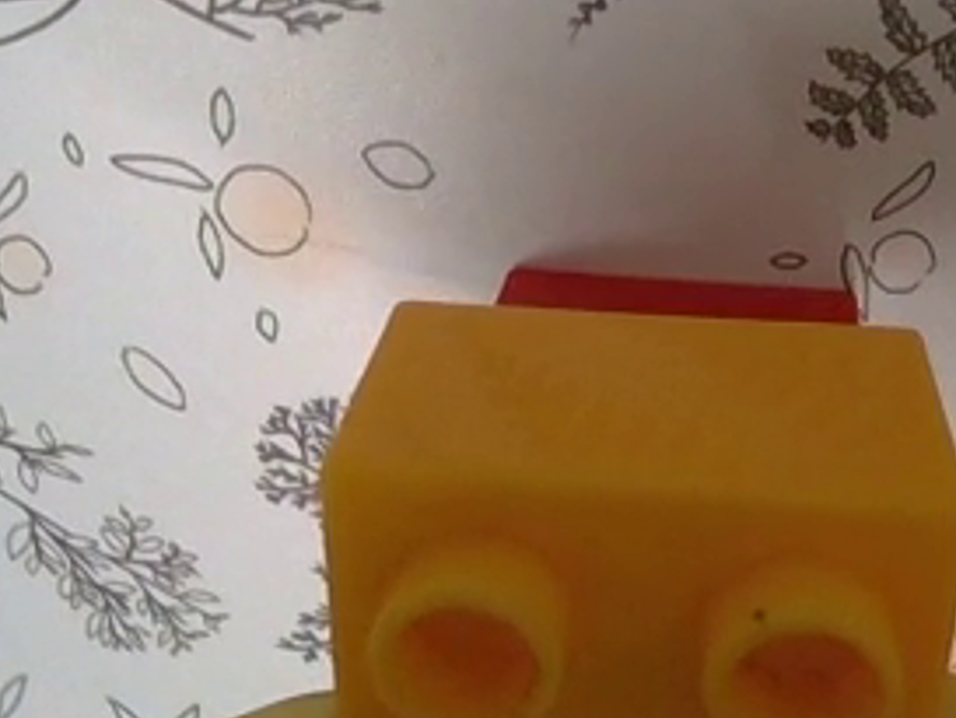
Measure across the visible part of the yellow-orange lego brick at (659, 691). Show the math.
Actual span ≈ 3.1 cm
Opposite edges: (337, 691), (940, 691)
Apparent span = 940 - 337 = 603 px
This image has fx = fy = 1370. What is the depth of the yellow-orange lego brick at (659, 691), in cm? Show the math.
Depth = focal length * actual span / apparent span = 1370 * 3.1 / 603 = 7.0 cm
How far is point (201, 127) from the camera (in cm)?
12.3
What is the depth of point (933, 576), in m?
0.067
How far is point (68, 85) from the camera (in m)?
0.123
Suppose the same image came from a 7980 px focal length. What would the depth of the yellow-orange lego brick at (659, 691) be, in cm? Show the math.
Depth = focal length * actual span / apparent span = 7980 * 3.1 / 603 = 41.0 cm
